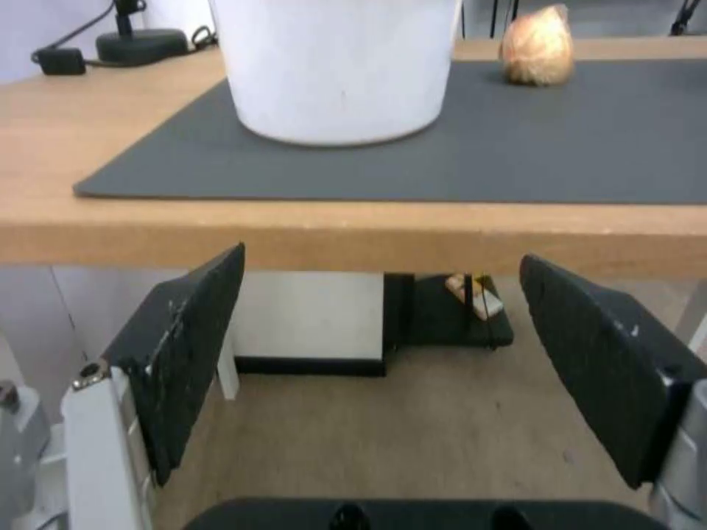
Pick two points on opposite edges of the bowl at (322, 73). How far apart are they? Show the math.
Actual span ≈ 18.2 cm
Edges: (227, 73), (448, 73)
Span in the image = 448 − 227 = 221 px
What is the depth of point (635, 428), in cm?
8.1
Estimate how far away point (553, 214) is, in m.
0.213
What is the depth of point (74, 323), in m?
1.046
